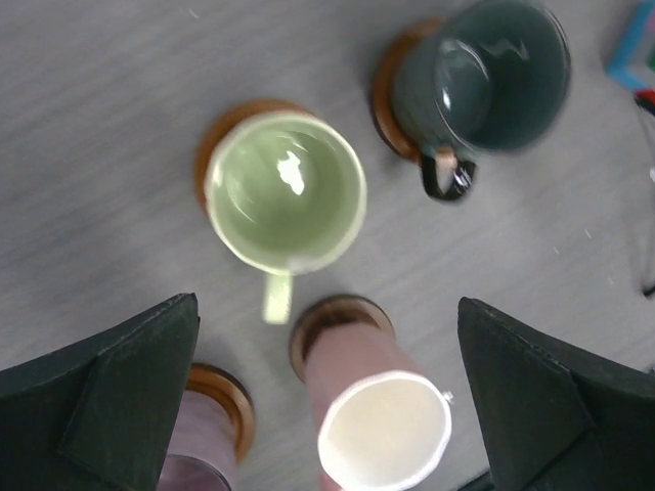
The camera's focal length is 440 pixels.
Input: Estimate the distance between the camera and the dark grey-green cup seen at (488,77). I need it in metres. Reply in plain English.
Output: Maybe 0.334 meters.
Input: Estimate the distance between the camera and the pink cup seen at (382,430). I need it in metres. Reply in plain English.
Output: Maybe 0.279 meters.
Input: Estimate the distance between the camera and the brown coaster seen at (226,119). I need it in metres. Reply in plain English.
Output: Maybe 0.316 meters.
